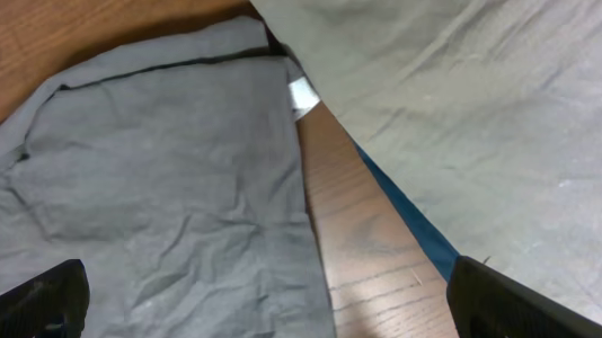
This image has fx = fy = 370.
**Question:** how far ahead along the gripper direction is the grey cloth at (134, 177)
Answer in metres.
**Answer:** 0.223

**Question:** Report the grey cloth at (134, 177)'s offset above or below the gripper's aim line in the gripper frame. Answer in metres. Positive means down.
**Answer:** 0.088

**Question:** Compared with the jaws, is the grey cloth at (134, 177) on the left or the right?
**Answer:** left

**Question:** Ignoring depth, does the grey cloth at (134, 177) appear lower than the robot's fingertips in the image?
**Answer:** no

